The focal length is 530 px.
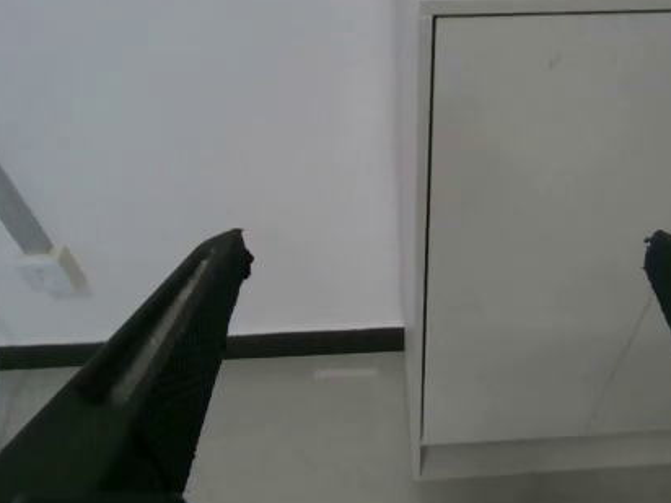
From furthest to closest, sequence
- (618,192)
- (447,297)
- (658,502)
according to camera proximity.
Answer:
(658,502) > (447,297) > (618,192)

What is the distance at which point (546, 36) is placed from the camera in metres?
0.365

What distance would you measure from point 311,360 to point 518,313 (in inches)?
23.05

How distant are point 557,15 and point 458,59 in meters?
0.074

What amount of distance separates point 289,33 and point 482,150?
0.352 meters

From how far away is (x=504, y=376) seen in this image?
0.655 metres

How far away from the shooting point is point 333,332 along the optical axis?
3.404 ft

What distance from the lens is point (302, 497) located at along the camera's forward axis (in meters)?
0.895

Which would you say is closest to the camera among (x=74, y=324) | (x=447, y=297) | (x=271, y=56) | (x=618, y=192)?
(x=618, y=192)

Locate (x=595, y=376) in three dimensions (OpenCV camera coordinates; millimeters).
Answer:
(339, 165, 653)

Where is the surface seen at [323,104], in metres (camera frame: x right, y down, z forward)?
(-0.016, -0.196, 0.728)

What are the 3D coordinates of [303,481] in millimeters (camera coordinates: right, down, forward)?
(-55, 396, 914)

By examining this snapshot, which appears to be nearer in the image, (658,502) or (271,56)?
(271,56)

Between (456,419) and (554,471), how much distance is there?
301 millimetres

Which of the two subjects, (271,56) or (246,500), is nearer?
(271,56)

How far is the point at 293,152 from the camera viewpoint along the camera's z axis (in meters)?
0.779

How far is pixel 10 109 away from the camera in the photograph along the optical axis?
75.6 centimetres

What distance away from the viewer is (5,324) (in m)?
1.042

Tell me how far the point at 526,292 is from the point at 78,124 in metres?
0.624

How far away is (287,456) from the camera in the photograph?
0.947 meters

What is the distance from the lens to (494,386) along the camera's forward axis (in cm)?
67.0

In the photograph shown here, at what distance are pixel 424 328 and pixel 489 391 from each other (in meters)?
0.169

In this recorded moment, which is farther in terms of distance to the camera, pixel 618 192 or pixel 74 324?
pixel 74 324
